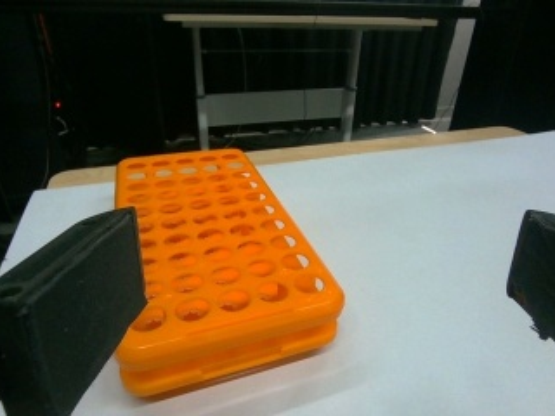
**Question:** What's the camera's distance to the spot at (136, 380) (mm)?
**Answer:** Somewhere near 191 millimetres.

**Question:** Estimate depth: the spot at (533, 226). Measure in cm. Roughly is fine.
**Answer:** It's roughly 8 centimetres from the lens.

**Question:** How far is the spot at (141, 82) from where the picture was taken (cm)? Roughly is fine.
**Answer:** I'd say 158 centimetres.

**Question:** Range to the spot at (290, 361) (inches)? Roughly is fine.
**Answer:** 9 inches, roughly.

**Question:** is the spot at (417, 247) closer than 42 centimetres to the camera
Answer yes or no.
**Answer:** yes

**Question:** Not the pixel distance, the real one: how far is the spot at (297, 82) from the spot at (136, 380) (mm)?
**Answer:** My estimate is 2111 millimetres.

